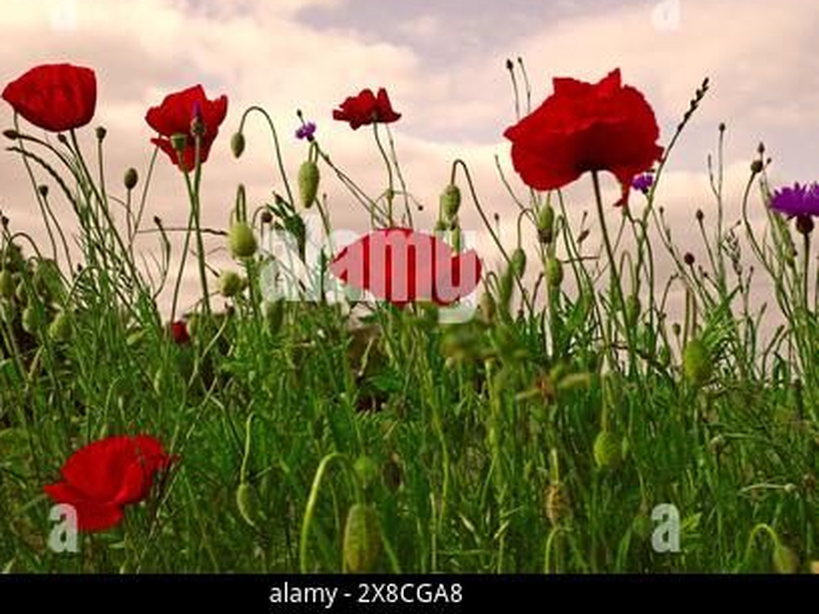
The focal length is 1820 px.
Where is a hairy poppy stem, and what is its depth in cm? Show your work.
Position in the image: (611, 261)
Edge pixels: (593, 171), (633, 360)
Size in the image = √((633 − 593)² + (360 − 171)²) = 193 px
True size ≈ 9.2 cm
Distance from the camera = focal length × true size / size in the image = 1820 × 9.2 / 193 = 86.8 cm
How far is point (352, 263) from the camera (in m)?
0.822
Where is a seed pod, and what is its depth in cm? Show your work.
Position in the image: (362, 538)
Edge pixels: (360, 572), (362, 504)
Size in the image = √((362 − 360)² + (572 − 504)²) = 68 px
True size ≈ 2.6 cm
Distance from the camera = focal length × true size / size in the image = 1820 × 2.6 / 68 = 69.6 cm
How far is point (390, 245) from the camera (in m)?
0.819
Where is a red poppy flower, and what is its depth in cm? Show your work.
Position in the image: (587, 135)
Edge pixels: (512, 149), (655, 121)
Size in the image = √((655 − 512)² + (149 − 121)²) = 146 px
True size ≈ 6.8 cm
Distance from the camera = focal length × true size / size in the image = 1820 × 6.8 / 146 = 84.8 cm
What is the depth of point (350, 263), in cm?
82.3
